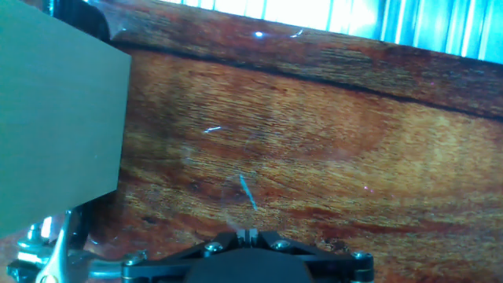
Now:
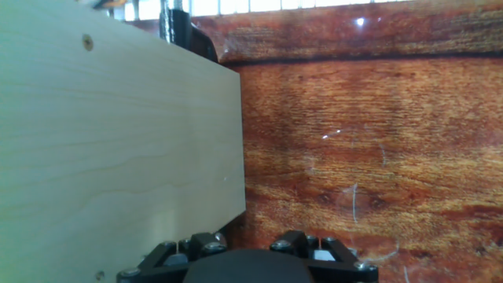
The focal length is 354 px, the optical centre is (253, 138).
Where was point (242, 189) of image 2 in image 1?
[116, 168]
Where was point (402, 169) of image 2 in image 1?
[263, 169]
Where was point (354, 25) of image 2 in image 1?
[244, 36]
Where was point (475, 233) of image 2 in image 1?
[310, 231]
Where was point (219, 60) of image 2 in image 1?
[112, 38]
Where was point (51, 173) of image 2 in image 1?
out of view
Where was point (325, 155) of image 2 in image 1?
[201, 147]
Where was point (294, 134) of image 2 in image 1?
[176, 123]
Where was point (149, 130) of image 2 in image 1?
[9, 99]
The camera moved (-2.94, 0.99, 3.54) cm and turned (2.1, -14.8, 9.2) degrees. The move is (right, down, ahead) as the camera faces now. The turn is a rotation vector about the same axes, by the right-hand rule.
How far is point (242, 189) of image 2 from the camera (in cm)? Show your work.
In image 1: (116, 168)
Lens distortion: small
Corrected for the turn = (116, 168) rotated by (-2.1, 14.8, -9.2) degrees = (220, 192)
Parallax in x = 220 − 242 = -22 px
Pixels from centre = 220 − 253 = -33 px
Depth = (focal length × move right − pixels from centre × move ahead) ÷ parallax = (354 × (-2.94) − (-33) × 3.54) ÷ (-22) = (-1040.76 − (-116.82)) ÷ (-22) = -923.94 ÷ (-22) = 42.0 cm
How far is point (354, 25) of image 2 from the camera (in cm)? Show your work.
In image 1: (244, 36)
Lens distortion: small
Corrected for the turn = (244, 36) rotated by (-2.1, 14.8, -9.2) degrees = (321, 43)
Parallax in x = 321 − 354 = -33 px
Pixels from centre = 321 − 253 = 68 px
Depth = (focal length × move right − pixels from centre × move ahead) ÷ parallax = (354 × (-2.94) − 68 × 3.54) ÷ (-33) = (-1040.76 − 240.72) ÷ (-33) = -1281.48 ÷ (-33) = 38.8 cm
